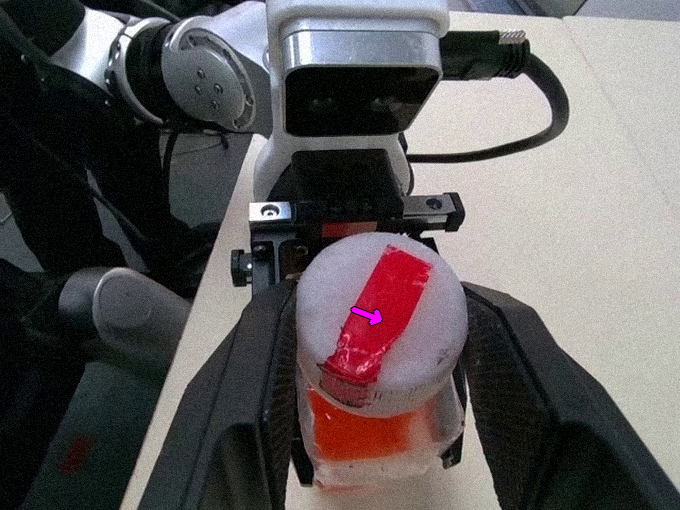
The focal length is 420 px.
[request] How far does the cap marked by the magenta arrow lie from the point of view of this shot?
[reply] 8.2 centimeters
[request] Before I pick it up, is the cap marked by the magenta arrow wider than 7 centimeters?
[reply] no
